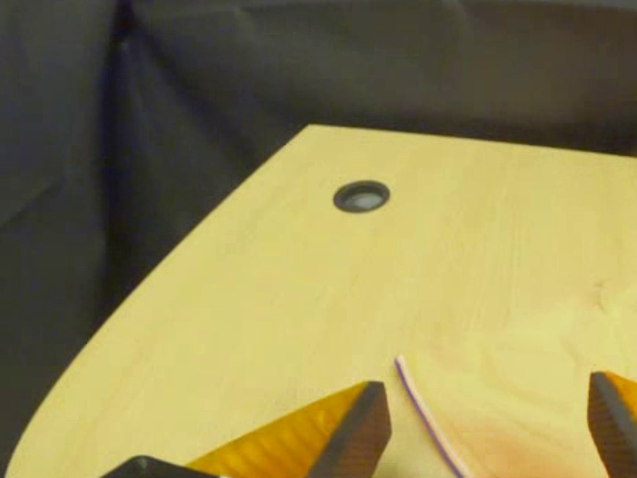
Which is the more faraway one, the pale wooden tabletop near (487, 261) or the spot at pixel (499, 113)? -> the spot at pixel (499, 113)
the spot at pixel (122, 317) further than 200 millimetres from cam -> yes
The spot at pixel (536, 364): more than 100 millimetres from the lens or not? -> yes
Is the spot at pixel (267, 249) further back in the scene than the spot at pixel (616, 390)? -> yes
